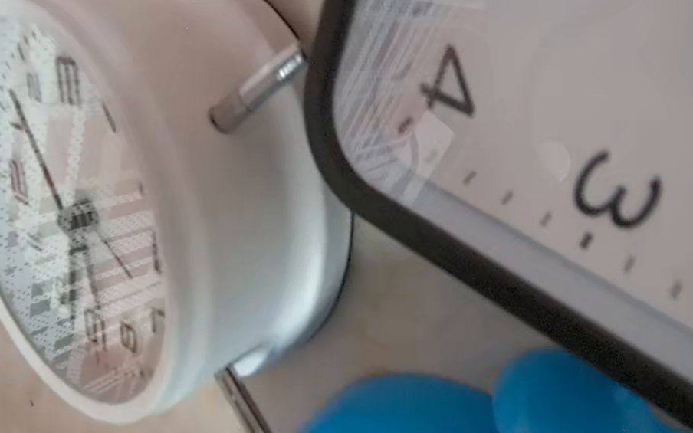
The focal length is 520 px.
Input: In this image, which is closer: point (x=660, y=280) or the white round clock at (x=90, y=198)? Use a full sentence.
Output: Between point (x=660, y=280) and the white round clock at (x=90, y=198), the lens is nearest to point (x=660, y=280).
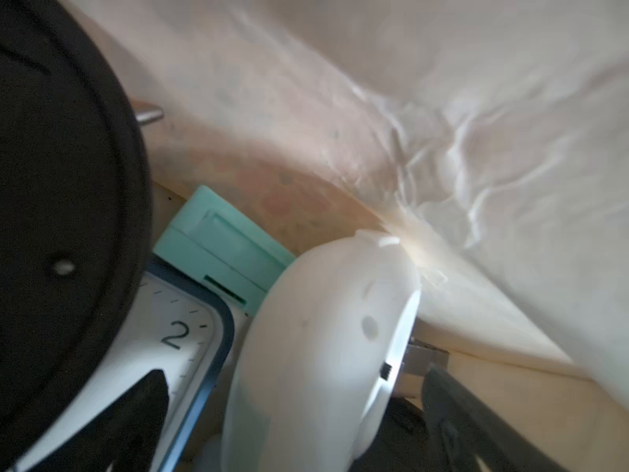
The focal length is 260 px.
Input: In this image, which is closer: point (x=155, y=402) or point (x=136, y=351)? Use a full sentence.
Output: Between point (x=155, y=402) and point (x=136, y=351), the lens is nearest to point (x=155, y=402).
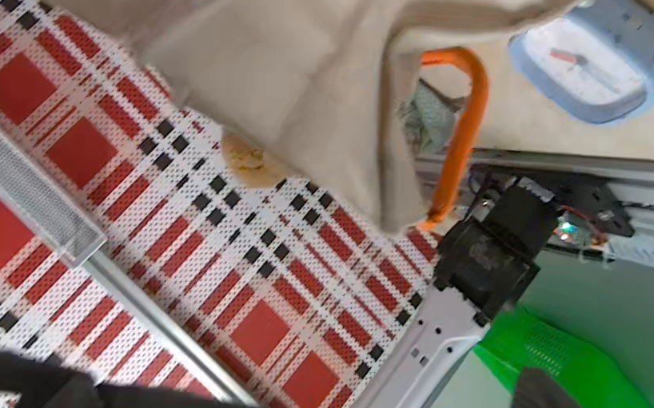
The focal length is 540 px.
Input: In this image, which is closer: point (x=70, y=180) or point (x=554, y=37)? Use a full sentence.
Output: Between point (x=70, y=180) and point (x=554, y=37), the lens is nearest to point (x=554, y=37).
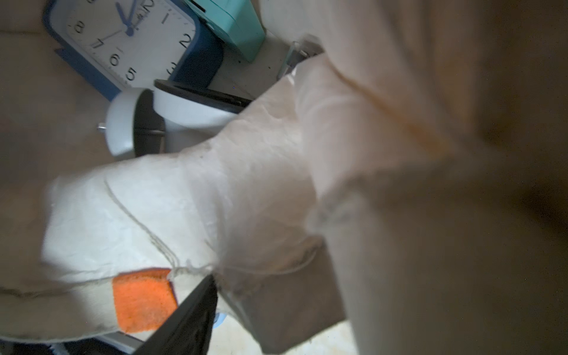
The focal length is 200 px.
Input: In this image, which is closer: point (x=228, y=67) or the white bell clock at (x=187, y=110)? Use a full sentence.
Output: Between point (x=228, y=67) and the white bell clock at (x=187, y=110), the lens is nearest to the white bell clock at (x=187, y=110).
